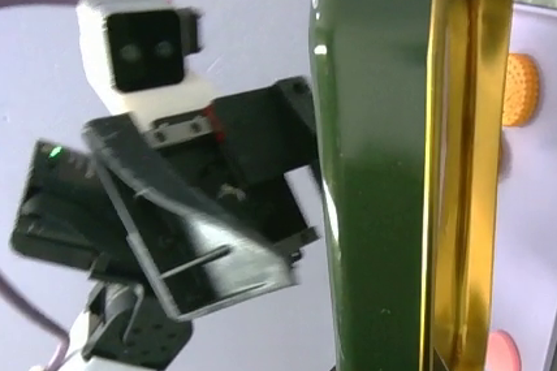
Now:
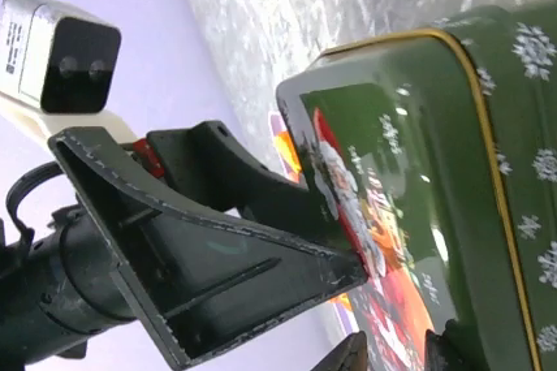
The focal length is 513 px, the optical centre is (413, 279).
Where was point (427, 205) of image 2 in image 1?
moved
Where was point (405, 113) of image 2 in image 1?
moved
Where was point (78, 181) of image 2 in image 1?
moved
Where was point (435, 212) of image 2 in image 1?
moved
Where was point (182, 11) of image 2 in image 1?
out of view
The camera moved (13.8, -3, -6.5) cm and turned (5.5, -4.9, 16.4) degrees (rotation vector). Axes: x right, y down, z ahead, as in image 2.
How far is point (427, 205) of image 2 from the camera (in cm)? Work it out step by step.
In image 1: it moved, so can't triangulate
Estimated depth ≈ 11.2 cm
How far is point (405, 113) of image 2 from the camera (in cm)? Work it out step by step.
In image 1: it moved, so can't triangulate
Estimated depth ≈ 10.5 cm
